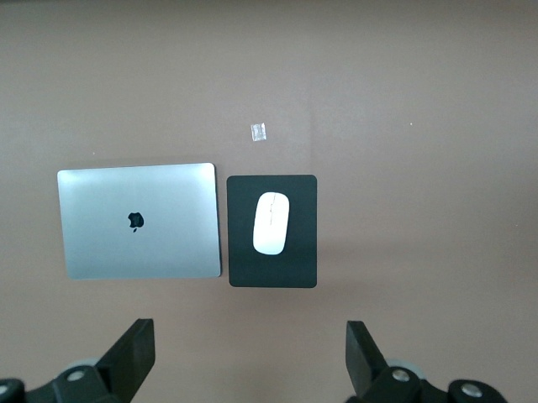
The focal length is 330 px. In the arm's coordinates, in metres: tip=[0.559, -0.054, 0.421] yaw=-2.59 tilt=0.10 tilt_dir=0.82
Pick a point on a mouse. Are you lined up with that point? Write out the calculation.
Mouse: at (271, 222)
Going straight down, the gripper lands at: (288, 212)
Error right in the image ~ -0.029 m
Error up in the image ~ -0.017 m
Image right, in the arm's axes = (cos(yaw), sin(yaw)) = (cos(-2.59), sin(-2.59)) = (-0.852, -0.524)
Image up, in the arm's axes = (-sin(yaw), cos(yaw)) = (0.524, -0.852)
Move = error right * image right + error up * image up = -0.029 * (-0.852, -0.524) + (-0.017) * (0.524, -0.852) = (0.016, 0.030) m
New position = tip + move = (0.559, -0.054) + (0.016, 0.030) = (0.575, -0.024) m
Distance to move = sqrt(0.016**2 + 0.030**2) = 0.034 m
Lined up (within 0.02 m)? 0.034 >= 0.02, so no
